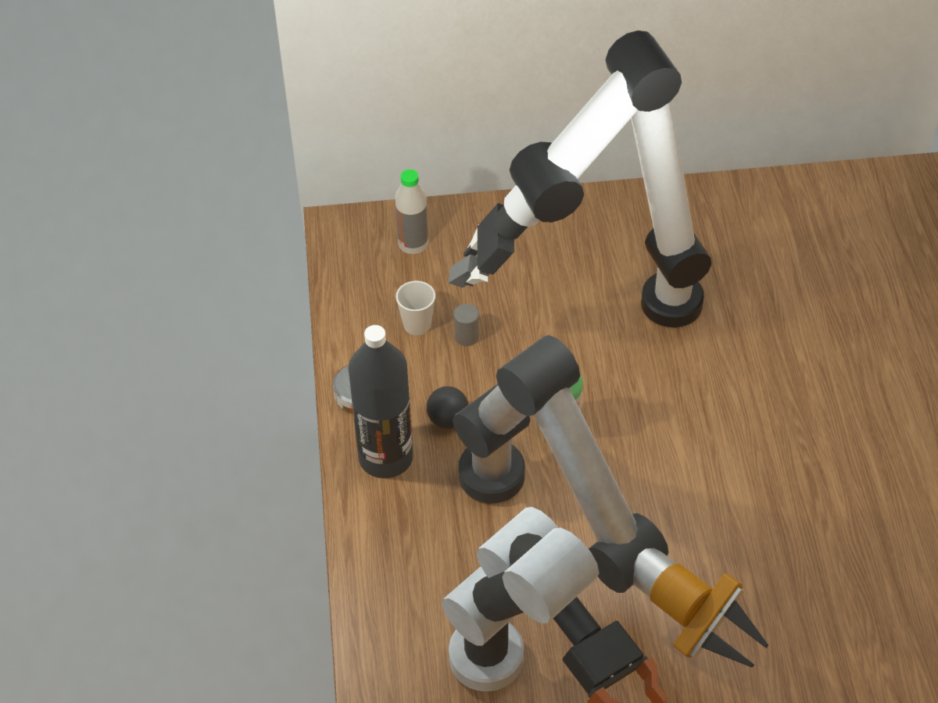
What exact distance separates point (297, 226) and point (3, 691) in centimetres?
135.9

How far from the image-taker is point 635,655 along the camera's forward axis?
223.0 cm

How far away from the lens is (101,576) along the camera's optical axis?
11.820 ft

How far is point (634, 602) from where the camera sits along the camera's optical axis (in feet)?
8.45

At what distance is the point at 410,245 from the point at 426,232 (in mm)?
36

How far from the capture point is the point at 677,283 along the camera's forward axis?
2816 mm

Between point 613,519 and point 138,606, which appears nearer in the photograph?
point 613,519

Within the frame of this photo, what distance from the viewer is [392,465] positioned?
8.842 ft

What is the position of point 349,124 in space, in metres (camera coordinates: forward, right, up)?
(3.092, -0.216, 0.409)

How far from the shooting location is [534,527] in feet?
7.45

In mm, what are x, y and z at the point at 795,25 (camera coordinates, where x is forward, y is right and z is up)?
(3021, 574, 574)

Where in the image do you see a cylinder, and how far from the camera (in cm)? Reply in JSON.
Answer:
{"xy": [466, 324], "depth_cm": 284.0}

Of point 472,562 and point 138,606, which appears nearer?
point 472,562

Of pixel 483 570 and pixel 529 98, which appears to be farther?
pixel 529 98

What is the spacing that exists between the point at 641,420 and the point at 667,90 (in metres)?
0.59

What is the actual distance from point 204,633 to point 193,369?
69.2 cm

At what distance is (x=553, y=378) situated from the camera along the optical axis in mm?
2362

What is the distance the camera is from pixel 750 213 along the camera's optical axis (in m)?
3.07
